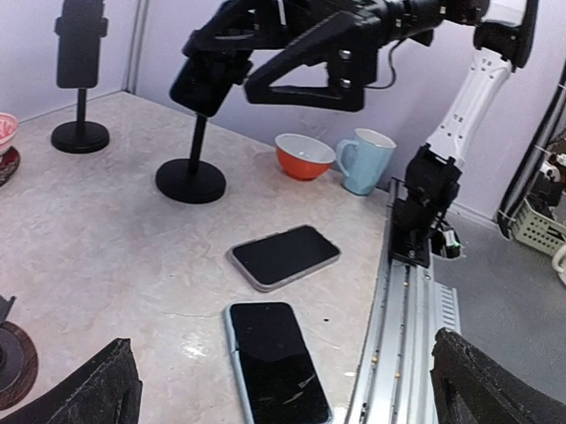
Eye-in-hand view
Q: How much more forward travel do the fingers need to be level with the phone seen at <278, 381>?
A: The phone seen at <278, 381>: 11.4 centimetres.
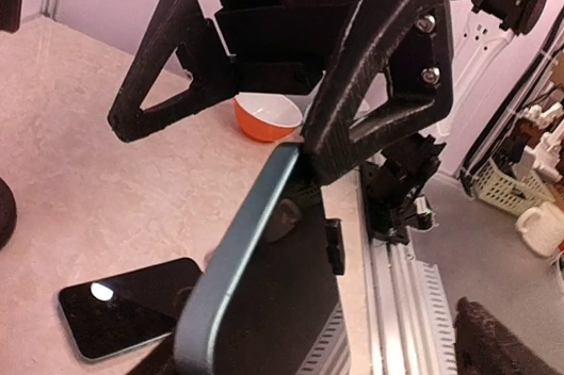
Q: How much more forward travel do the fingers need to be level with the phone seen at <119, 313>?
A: The phone seen at <119, 313>: 10.6 centimetres.
